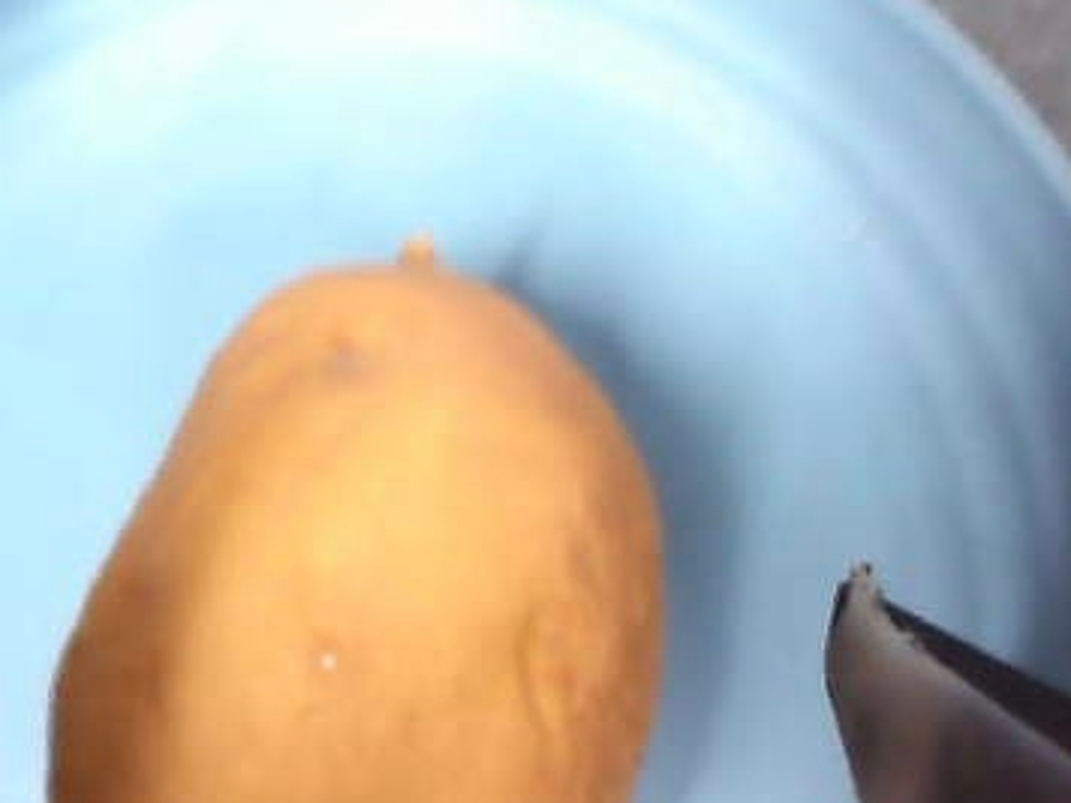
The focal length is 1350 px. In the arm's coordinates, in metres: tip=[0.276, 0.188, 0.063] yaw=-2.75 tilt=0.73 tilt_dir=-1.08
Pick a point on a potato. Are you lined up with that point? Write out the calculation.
Potato: at (368, 663)
Going straight down, the gripper lands at: (360, 618)
Offset right in the picture: about 0.002 m
Offset up in the picture: about -0.005 m
Picture right, in the arm's axes = (cos(yaw), sin(yaw)) = (cos(-2.75), sin(-2.75)) = (-0.924, -0.382)
Picture up, in the arm's axes = (-sin(yaw), cos(yaw)) = (0.382, -0.924)
Move = offset right * picture right + offset up * picture up = 0.002 * (-0.924, -0.382) + (-0.005) * (0.382, -0.924) = (-0.004, 0.004) m
Target = tip + move = (0.276, 0.188) + (-0.004, 0.004) = (0.272, 0.192) m
Distance to move = sqrt((-0.004)^2 + 0.004^2) = 0.006 m
Lined up (within 0.02 m)? 0.006 < 0.02, so yes
